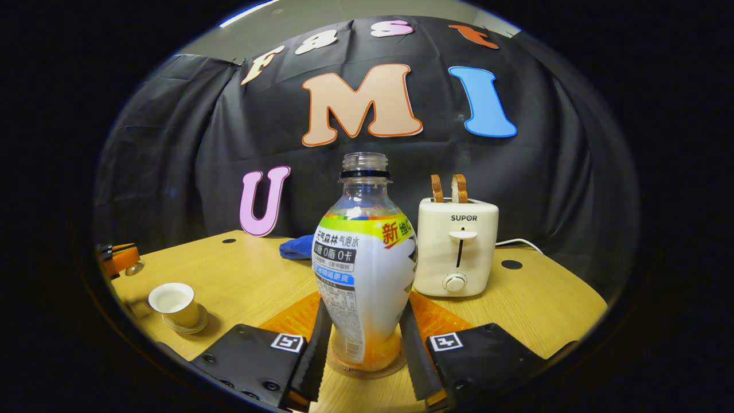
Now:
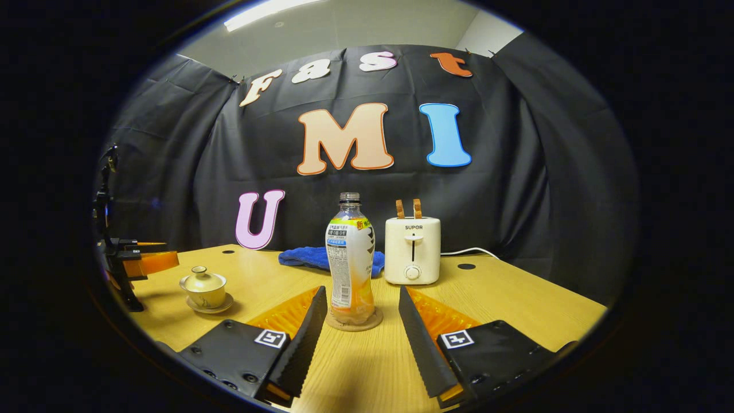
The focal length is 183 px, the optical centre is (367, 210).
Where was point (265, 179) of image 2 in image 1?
[268, 156]
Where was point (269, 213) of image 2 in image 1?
[274, 194]
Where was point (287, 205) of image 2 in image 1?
[293, 183]
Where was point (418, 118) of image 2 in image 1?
[449, 80]
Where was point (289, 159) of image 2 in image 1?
[293, 131]
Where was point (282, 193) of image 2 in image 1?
[287, 169]
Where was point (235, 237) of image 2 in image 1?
[239, 222]
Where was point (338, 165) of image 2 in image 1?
[352, 132]
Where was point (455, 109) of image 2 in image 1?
[490, 75]
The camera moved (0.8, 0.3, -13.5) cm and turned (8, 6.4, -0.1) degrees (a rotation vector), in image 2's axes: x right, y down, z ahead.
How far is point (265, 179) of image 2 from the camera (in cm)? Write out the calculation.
In image 1: (268, 156)
Lens distortion: too large to triangulate
Estimated depth ≈ 73.3 cm
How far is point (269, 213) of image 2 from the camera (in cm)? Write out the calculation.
In image 1: (274, 194)
Lens distortion: too large to triangulate
Estimated depth ≈ 69.7 cm
